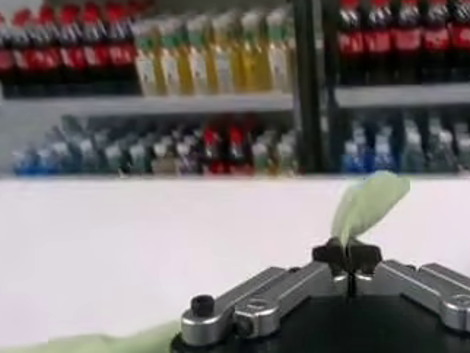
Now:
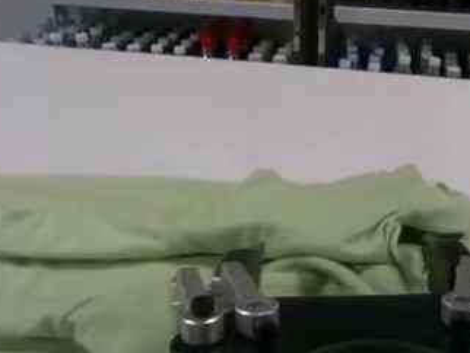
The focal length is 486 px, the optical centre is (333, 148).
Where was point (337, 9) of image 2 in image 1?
[338, 93]
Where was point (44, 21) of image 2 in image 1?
[50, 129]
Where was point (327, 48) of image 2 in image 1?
[332, 134]
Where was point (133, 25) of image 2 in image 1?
[137, 126]
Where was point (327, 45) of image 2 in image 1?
[331, 127]
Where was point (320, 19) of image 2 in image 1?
[321, 104]
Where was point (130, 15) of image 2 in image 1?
[134, 117]
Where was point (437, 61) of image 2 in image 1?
[448, 137]
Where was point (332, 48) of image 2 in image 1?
[336, 130]
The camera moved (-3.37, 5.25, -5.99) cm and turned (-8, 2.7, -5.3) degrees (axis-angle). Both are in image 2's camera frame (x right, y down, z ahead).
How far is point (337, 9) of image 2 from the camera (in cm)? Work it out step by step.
Match in image 1: (338, 93)
Lens distortion: small
Corrected for the turn = (338, 93) rotated by (8, -2.7, 5.3) degrees = (323, 22)
Disparity in x = 323 − 337 = -14 px
Pixels from centre = 323 − 333 = -10 px
Depth = (focal length × move right − pixels from centre × move ahead) ÷ disparity = (486 × (-3.37) − (-10) × (-5.99)) ÷ (-14) = (-1637.82 − 59.9) ÷ (-14) = -1697.72 ÷ (-14) = 121.3 cm
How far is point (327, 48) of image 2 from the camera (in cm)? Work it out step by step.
Match in image 1: (332, 134)
Lens distortion: small
Corrected for the turn = (332, 134) rotated by (8, -2.7, 5.3) degrees = (313, 64)
Disparity in y = 64 − 48 = 16 px
Pixels from centre = 64 − 148 = -84 px
Depth = (focal length × move down − pixels from centre × move ahead) ÷ disparity = (486 × 5.25 − (-84) × (-5.99)) ÷ 16 = (2551.5 − 503.16) ÷ 16 = 2048.34 ÷ 16 = 128.0 cm
